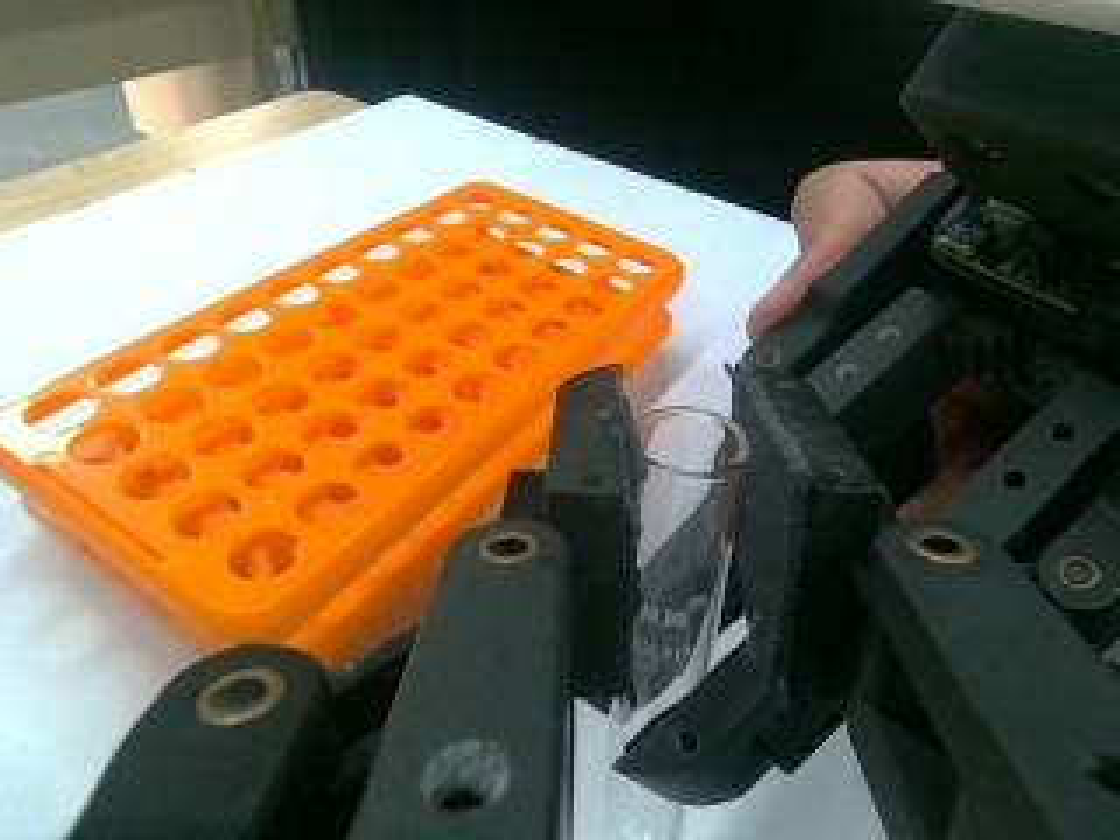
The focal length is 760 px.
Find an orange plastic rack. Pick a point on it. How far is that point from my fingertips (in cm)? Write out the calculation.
Where the fingertips would meet: pixel (670, 463), depth ≈ 11.2 cm
Orange plastic rack: pixel (264, 460), depth ≈ 22.4 cm
Ahead = object depth - fingertip depth = 22.4 - 11.2 = 11.2 cm
Right of the fingertips ≈ -11.0 cm
Down from the fingertips ≈ 0.6 cm
Straight-line distance = sqrt(ahead^2 + right^2 + down^2) = sqrt(11.2^2 + (-11.0)^2 + 0.6^2) = 15.7 cm
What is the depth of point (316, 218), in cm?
43.2
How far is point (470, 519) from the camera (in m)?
0.25
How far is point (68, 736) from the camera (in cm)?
20.3
